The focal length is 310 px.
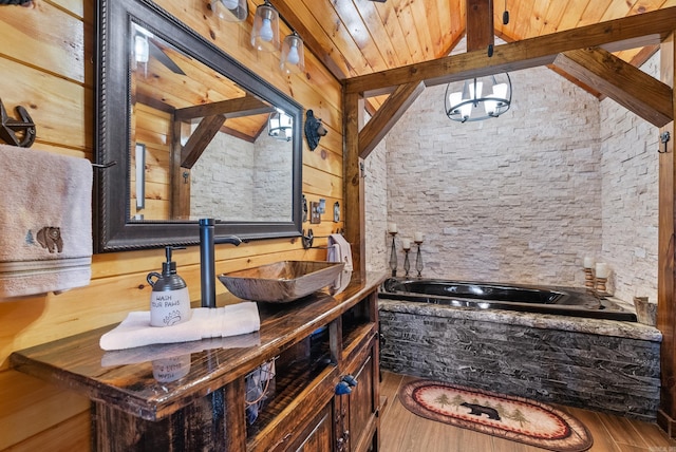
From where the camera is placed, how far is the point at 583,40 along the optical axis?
194 centimetres

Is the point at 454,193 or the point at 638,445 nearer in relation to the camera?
the point at 638,445

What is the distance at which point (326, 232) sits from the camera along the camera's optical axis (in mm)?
2254

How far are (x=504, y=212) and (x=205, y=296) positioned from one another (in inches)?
149

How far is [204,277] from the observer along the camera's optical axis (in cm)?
92

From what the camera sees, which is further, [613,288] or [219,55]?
[613,288]

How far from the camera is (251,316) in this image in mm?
833

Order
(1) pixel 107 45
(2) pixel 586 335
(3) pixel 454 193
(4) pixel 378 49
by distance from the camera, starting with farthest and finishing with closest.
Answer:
1. (3) pixel 454 193
2. (4) pixel 378 49
3. (2) pixel 586 335
4. (1) pixel 107 45

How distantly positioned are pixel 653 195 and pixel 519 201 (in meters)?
1.33

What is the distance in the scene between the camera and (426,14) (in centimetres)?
293

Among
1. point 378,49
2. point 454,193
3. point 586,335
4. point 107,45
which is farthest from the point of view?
point 454,193

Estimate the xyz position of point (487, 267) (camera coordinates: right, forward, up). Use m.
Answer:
(1.87, 3.85, -0.52)

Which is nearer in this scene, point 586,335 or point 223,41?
point 223,41

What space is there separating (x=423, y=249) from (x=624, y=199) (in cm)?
208

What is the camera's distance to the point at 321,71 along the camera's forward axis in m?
2.19

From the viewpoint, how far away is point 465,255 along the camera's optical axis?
395cm

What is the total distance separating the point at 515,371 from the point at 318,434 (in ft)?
6.29

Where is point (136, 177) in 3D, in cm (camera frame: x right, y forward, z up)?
(-62, 95, 15)

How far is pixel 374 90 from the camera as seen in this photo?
97.7 inches

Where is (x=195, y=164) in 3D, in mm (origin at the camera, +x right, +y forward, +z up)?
(-551, 1195, 240)

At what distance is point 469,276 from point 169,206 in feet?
12.2

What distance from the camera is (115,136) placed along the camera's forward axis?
2.86 ft

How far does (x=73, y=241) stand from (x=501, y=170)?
4.13m
